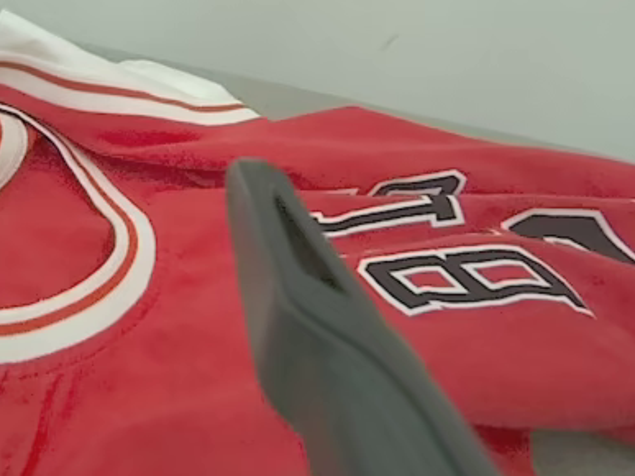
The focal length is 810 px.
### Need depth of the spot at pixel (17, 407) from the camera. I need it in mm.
201

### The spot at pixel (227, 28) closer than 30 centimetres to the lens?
no

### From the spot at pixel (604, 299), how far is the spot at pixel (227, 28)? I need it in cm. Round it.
41

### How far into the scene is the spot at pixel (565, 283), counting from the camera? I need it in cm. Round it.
28

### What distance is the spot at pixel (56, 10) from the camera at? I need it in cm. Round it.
58

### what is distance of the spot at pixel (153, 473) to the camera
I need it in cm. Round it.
20

